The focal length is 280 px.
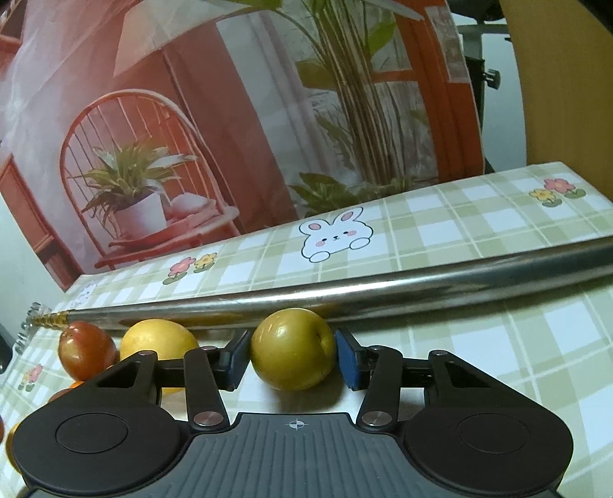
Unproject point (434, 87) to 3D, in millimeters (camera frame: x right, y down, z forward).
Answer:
(243, -309, 377)

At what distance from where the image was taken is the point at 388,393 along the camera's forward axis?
2.67 inches

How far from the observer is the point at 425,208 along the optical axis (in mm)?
266

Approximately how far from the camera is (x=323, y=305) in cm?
17.9

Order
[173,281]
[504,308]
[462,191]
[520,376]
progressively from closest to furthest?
[520,376] → [504,308] → [462,191] → [173,281]

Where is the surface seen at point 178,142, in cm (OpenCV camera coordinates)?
(-21.9, -24.0, 48.1)

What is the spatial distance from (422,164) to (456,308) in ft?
1.298

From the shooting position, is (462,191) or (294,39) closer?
(462,191)

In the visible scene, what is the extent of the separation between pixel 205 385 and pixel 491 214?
26.6 cm

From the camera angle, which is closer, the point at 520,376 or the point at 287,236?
the point at 520,376

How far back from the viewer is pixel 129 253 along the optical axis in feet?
2.143

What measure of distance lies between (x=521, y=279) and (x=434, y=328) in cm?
6.4

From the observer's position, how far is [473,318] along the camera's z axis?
0.148 metres

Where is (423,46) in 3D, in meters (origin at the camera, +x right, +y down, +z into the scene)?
(0.218, -0.371, 0.336)

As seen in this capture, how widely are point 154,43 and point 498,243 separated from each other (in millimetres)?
592

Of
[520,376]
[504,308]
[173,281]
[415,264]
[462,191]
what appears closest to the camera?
[520,376]

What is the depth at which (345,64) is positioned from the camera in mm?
377

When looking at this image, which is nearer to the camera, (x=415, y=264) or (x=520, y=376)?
(x=520, y=376)

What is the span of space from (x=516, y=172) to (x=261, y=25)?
439 millimetres

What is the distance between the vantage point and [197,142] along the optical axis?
48.1cm

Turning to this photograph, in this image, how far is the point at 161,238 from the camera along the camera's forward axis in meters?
0.619

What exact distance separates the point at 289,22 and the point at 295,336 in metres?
0.479

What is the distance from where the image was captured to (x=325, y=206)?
1.794 feet
